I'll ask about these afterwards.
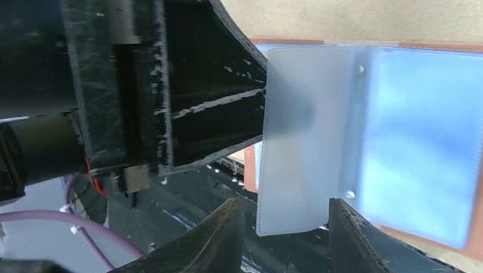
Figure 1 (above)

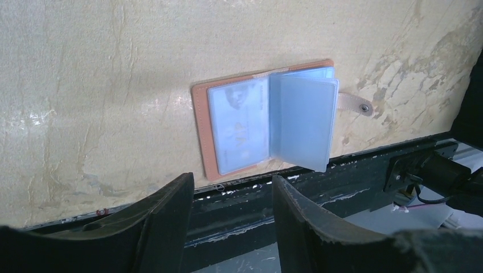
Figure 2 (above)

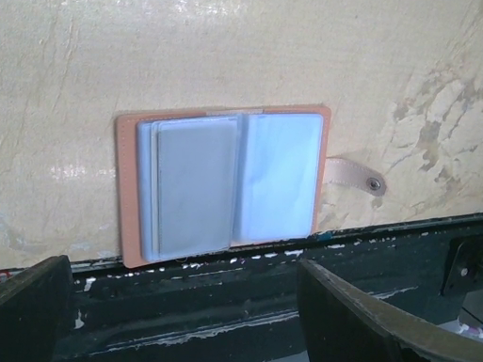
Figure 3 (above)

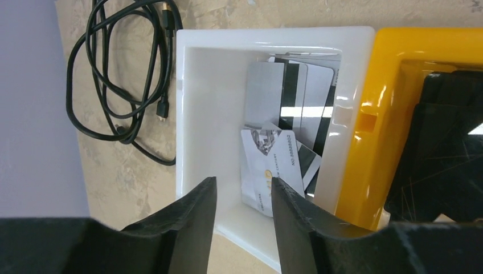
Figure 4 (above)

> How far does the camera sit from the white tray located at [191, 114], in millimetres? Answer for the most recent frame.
172 mm.
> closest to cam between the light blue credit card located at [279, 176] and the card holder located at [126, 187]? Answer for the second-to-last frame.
The card holder.
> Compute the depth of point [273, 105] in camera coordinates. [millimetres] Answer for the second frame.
248 mm.
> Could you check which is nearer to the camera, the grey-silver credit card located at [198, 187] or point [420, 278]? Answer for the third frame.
The grey-silver credit card located at [198, 187].
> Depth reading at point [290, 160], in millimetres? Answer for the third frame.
302 mm.
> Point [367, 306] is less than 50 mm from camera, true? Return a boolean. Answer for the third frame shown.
False
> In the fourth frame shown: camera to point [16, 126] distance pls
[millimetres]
500 mm.
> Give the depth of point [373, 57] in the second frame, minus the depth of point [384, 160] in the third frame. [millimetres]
-65 mm.
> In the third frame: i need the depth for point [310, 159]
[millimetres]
311 mm.
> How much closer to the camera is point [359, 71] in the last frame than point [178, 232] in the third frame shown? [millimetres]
182 mm.
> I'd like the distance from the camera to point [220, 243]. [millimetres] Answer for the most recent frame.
294 mm.
